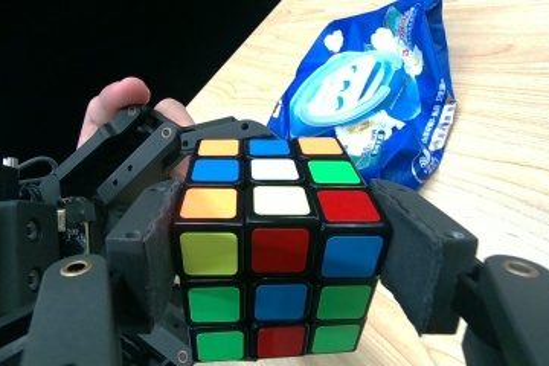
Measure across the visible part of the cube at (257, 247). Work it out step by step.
Physical size ≈ 5.3 cm
Endpoints: (175, 252), (388, 241)
Size in the image = √((388 − 175)² + (252 − 241)²) = 213 px
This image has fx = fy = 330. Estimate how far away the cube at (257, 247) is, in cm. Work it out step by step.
Depth = focal length × physical size ÷ size in the image = 330 × 5.3 ÷ 213 = 8.2 cm
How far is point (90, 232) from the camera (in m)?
0.147
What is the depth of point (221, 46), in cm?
104.7
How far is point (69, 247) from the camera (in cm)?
14.5
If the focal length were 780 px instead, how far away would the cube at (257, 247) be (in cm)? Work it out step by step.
Depth = focal length × physical size ÷ size in the image = 780 × 5.3 ÷ 213 = 19.4 cm
